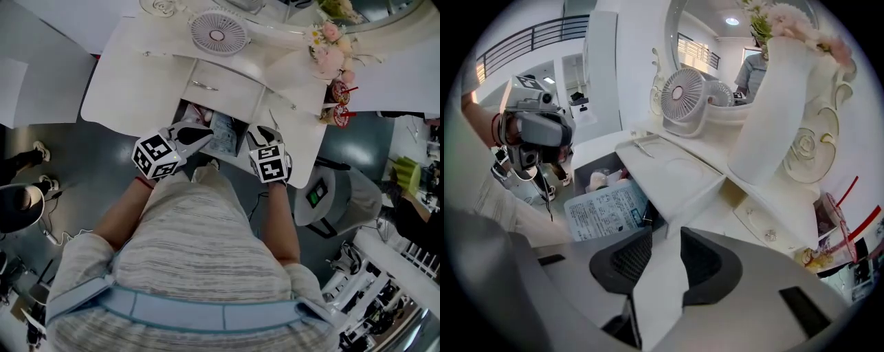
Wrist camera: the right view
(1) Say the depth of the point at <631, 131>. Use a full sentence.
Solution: The depth of the point at <631, 131> is 45.0 centimeters.
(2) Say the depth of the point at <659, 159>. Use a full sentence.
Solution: The depth of the point at <659, 159> is 22.9 centimeters.
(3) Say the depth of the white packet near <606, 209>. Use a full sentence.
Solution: The depth of the white packet near <606, 209> is 15.3 centimeters.
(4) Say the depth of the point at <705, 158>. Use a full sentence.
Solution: The depth of the point at <705, 158> is 21.7 centimeters.
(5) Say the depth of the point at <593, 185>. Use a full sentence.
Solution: The depth of the point at <593, 185> is 20.2 centimeters.
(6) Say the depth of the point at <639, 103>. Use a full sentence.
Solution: The depth of the point at <639, 103> is 58.0 centimeters.
